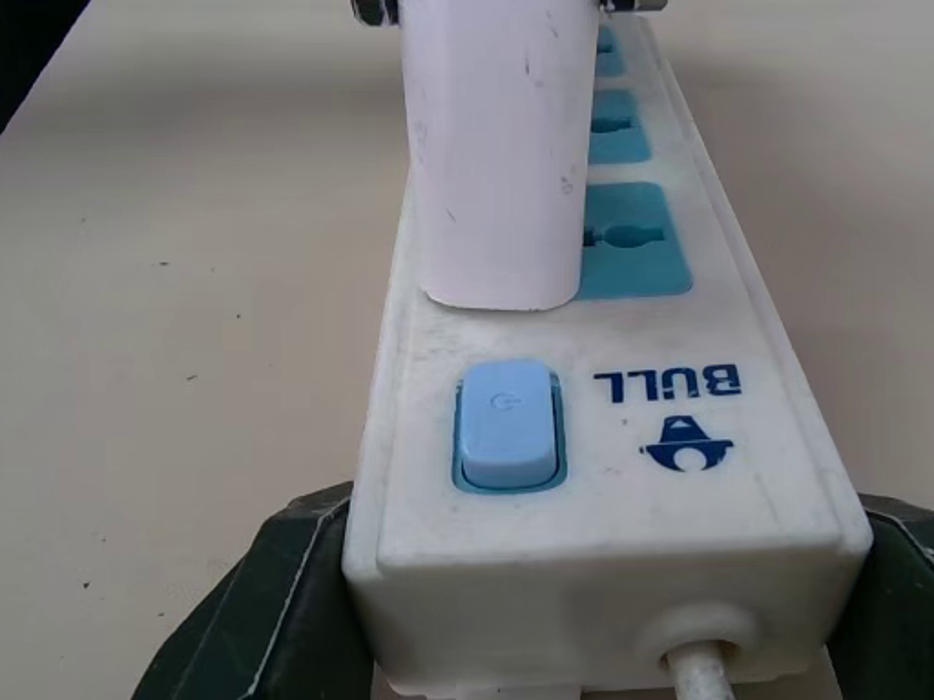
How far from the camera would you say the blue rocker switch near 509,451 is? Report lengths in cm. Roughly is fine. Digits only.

8

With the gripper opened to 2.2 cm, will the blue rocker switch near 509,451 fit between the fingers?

yes

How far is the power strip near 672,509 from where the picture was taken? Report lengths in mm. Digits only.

74

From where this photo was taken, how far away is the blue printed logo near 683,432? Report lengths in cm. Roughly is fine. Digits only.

8

